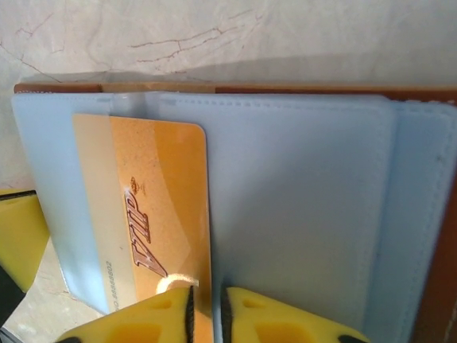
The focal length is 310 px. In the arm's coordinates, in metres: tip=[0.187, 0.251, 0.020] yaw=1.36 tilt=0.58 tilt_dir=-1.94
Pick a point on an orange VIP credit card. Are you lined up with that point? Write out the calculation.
Orange VIP credit card: at (151, 233)
Spot straight below the gripper: (209, 300)
Error right in the picture ≈ -0.022 m
Error up in the picture ≈ 0.016 m
Picture right, in the arm's axes = (cos(yaw), sin(yaw)) = (cos(1.36), sin(1.36)) = (0.209, 0.978)
Picture up, in the arm's axes = (-sin(yaw), cos(yaw)) = (-0.978, 0.209)
Move = error right × picture right + error up × picture up = -0.022 × (0.209, 0.978) + 0.016 × (-0.978, 0.209) = (-0.020, -0.018) m
New position = tip + move = (0.187, 0.251) + (-0.020, -0.018) = (0.167, 0.233) m
Length of the move = √((-0.020)² + (-0.018)²) = 0.027 m
Lined up (within 0.02 m)? 0.027 ≥ 0.02, so no
